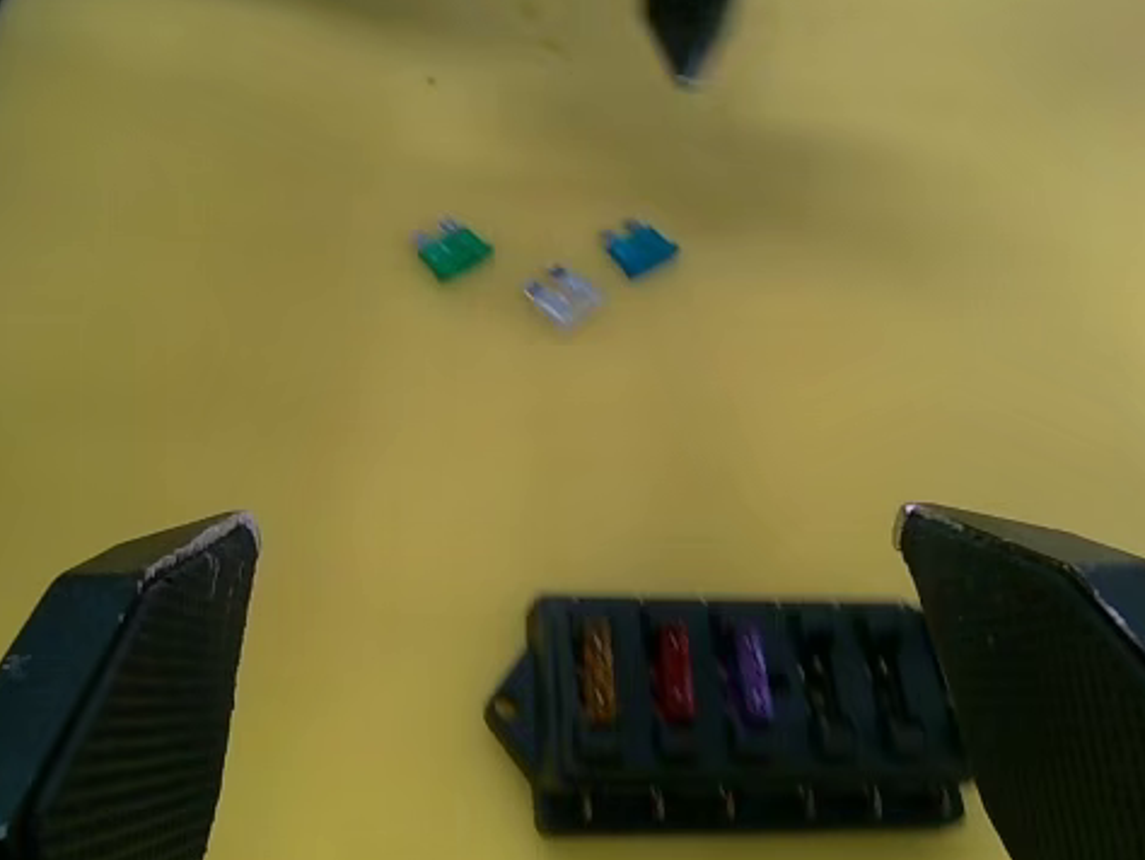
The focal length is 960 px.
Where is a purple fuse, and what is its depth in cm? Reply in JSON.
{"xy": [754, 696], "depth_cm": 17.9}
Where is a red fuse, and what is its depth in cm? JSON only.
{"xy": [675, 660], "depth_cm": 18.2}
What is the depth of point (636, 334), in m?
0.254
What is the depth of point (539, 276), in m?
0.259
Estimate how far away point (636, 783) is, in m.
0.179
